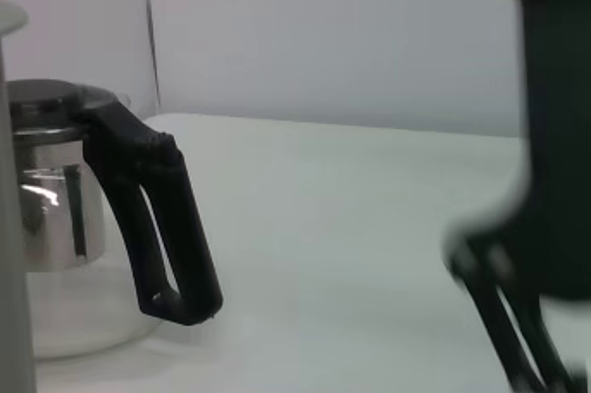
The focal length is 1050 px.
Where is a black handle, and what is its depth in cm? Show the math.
Position in the image: (135, 159)
Endpoints: (113, 101), (195, 323)
Span in pixels = sqrt((195 - 113)^2 + (323 - 101)^2) = 237 px
True span: about 10.7 cm
Depth = focal length * true span / span in pixels = 1050 * 10.7 / 237 = 47.4 cm
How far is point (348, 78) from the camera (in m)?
0.859
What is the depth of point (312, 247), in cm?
62.5
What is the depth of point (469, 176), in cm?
74.4
